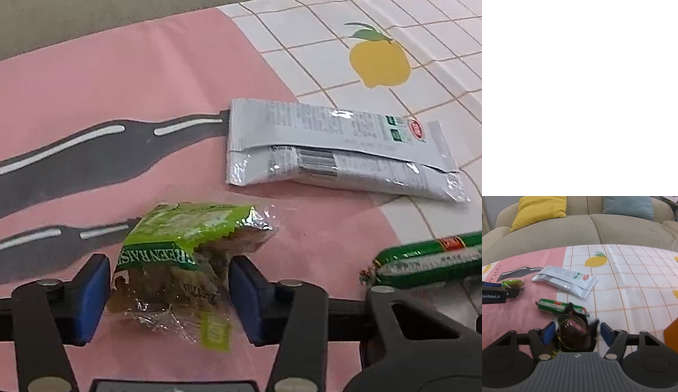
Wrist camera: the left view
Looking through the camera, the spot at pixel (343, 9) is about 32.9 centimeters away.
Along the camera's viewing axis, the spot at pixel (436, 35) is 32.4 centimeters out.
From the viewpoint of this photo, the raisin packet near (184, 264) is 13.8 centimeters away.
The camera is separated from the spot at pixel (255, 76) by 26.5 centimeters.
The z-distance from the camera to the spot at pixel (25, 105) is 23.8 centimeters.
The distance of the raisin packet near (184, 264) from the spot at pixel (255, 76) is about 16.4 centimeters.
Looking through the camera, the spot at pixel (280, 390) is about 6.5 centimeters away.
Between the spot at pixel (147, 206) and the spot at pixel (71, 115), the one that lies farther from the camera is the spot at pixel (71, 115).
